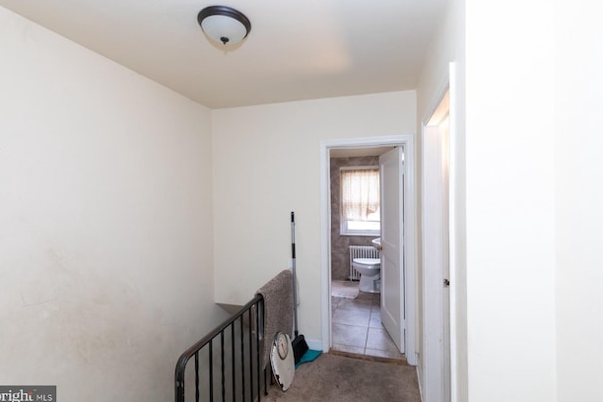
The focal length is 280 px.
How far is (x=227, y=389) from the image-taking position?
2.91 m

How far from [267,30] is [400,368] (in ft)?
9.29

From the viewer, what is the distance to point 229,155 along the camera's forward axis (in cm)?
303

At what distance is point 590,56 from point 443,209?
4.51ft

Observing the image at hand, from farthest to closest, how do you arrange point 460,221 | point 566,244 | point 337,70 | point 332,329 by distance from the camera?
point 332,329 → point 337,70 → point 460,221 → point 566,244

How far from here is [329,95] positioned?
263 cm

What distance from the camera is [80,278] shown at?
174 cm

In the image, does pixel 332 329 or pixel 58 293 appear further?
pixel 332 329

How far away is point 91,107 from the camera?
1.80 meters

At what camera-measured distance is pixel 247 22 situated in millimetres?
1451

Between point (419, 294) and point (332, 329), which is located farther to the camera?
point (332, 329)

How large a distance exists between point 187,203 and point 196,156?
0.49 m

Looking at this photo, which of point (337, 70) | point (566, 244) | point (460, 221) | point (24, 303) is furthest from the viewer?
point (337, 70)

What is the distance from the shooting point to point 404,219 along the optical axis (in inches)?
103

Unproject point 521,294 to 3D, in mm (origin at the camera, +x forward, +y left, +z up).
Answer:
(970, -765, -323)

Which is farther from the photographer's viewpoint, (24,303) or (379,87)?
(379,87)

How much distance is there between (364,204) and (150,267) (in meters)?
3.75

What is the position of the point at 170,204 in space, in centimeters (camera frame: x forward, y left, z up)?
(250, 116, -3)

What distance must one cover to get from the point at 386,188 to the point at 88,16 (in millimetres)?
2800

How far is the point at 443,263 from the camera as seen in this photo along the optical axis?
6.65ft

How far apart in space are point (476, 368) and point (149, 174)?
238 cm

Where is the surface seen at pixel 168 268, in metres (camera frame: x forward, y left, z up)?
(2.47, 1.17, -0.59)

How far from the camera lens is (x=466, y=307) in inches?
40.1
